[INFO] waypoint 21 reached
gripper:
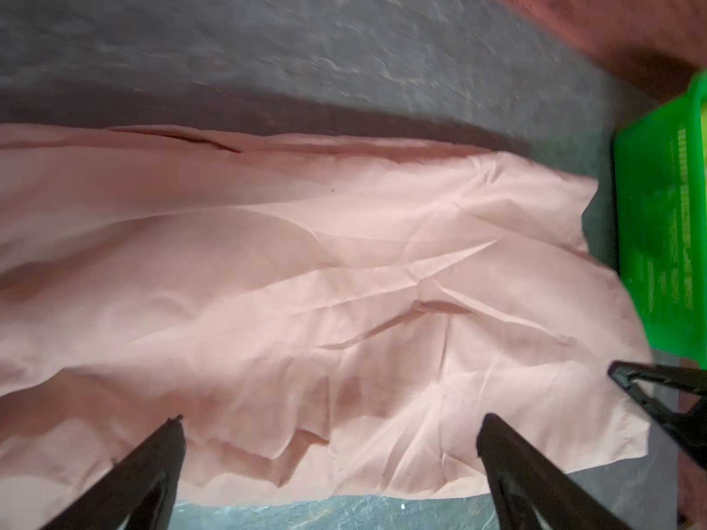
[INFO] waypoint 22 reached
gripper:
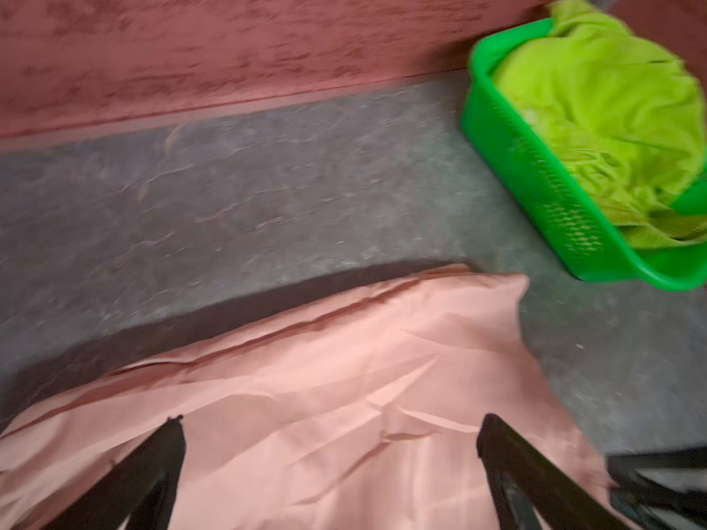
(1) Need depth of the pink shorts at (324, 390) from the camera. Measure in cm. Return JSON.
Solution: {"answer_cm": 30.3}
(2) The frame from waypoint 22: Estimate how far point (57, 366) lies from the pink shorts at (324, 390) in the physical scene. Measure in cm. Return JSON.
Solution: {"answer_cm": 25.2}
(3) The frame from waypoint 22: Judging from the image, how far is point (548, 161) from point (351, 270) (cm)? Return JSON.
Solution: {"answer_cm": 26.3}
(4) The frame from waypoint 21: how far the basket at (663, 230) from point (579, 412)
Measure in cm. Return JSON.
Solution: {"answer_cm": 30.3}
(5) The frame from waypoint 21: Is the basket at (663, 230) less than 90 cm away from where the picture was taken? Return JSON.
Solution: {"answer": true}
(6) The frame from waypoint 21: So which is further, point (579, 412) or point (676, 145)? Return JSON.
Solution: {"answer": "point (676, 145)"}
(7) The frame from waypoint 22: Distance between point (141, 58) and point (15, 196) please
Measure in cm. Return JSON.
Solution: {"answer_cm": 19.8}
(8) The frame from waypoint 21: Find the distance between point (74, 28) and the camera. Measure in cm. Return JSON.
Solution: {"answer_cm": 17.9}
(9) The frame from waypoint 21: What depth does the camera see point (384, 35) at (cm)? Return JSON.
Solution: {"answer_cm": 29.5}
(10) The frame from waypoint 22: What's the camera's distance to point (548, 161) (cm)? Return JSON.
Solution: {"answer_cm": 37.1}
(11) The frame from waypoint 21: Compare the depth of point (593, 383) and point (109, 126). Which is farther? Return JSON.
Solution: {"answer": "point (593, 383)"}
